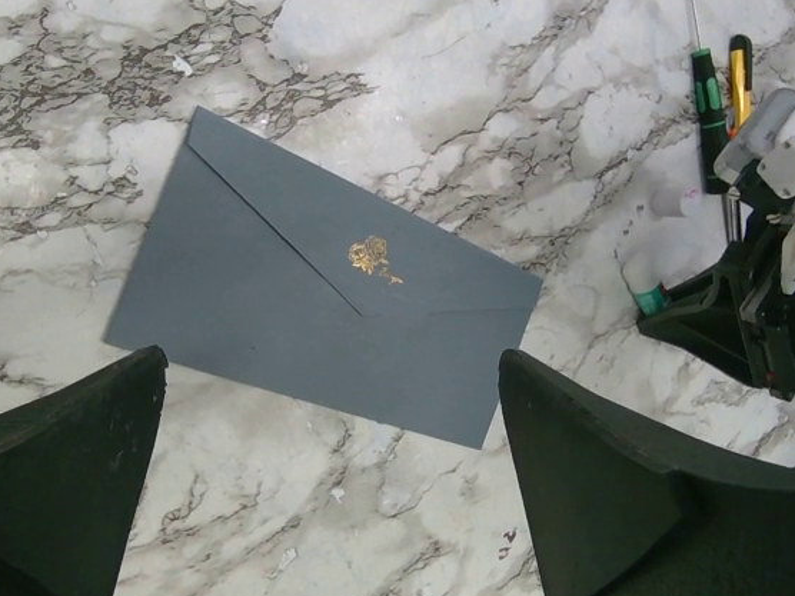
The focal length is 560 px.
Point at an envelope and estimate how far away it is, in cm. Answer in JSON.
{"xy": [283, 280], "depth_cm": 27.0}
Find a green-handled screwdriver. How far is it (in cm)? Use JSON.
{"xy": [709, 102], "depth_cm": 37.5}
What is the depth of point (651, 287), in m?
0.380
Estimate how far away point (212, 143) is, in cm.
24.8
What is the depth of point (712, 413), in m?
0.436
